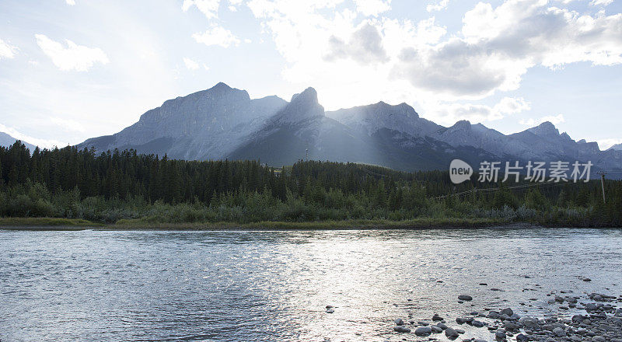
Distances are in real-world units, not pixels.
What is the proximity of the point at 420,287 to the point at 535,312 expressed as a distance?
16.9ft

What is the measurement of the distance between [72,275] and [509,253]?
30.9 metres

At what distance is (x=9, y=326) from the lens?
39.5 feet

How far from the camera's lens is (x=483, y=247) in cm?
3419

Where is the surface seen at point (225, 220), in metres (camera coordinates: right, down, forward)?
(-14.31, 8.23, 61.38)

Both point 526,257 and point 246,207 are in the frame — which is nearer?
point 526,257

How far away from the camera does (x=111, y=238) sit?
4109 cm

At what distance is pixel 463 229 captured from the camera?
58438 millimetres

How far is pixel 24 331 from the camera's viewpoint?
11.6m

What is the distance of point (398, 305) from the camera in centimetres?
1478

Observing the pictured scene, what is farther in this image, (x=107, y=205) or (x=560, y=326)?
(x=107, y=205)

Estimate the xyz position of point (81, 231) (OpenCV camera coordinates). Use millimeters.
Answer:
(-31221, 8188, 50062)

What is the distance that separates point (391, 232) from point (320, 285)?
111ft

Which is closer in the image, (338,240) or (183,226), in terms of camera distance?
(338,240)

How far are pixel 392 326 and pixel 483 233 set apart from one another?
43.9 metres

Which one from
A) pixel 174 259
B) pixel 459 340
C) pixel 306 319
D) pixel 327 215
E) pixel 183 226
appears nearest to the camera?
pixel 459 340

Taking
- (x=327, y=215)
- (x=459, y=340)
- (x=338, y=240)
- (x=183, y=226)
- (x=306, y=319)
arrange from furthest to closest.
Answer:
1. (x=327, y=215)
2. (x=183, y=226)
3. (x=338, y=240)
4. (x=306, y=319)
5. (x=459, y=340)

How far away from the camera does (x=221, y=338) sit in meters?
11.0

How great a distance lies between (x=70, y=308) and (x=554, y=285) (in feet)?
72.1

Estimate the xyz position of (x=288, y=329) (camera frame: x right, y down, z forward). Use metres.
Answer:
(-0.74, 5.11, 11.84)

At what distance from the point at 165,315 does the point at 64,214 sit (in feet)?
206

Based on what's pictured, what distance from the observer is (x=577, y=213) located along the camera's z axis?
66.8 metres

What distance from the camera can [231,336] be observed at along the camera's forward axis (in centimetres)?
1122
